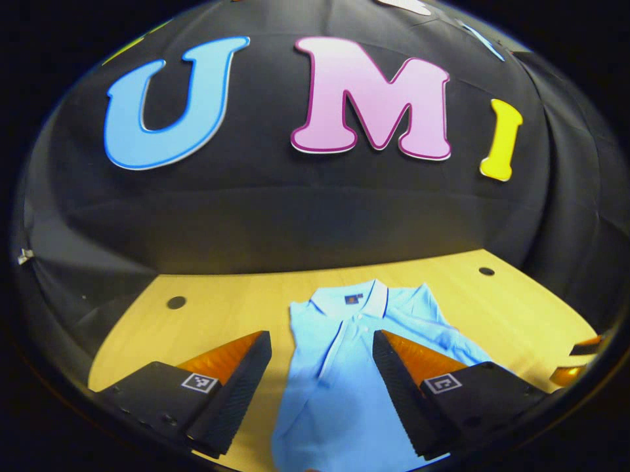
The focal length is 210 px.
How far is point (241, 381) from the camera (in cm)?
7.9
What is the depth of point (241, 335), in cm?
30.9
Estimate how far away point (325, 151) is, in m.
0.339
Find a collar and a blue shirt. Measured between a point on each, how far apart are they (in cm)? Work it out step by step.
Collar: pixel (328, 297), depth ≈ 42.5 cm
Blue shirt: pixel (340, 398), depth ≈ 19.7 cm
Gap in the image plane ≈ 9.7 cm
Depth gap = 42.5 - 19.7 = 22.8 cm
Straight-line distance = √(gap in the image plane² + depth gap²) = √(9.7² + 22.8²) = 24.8 cm
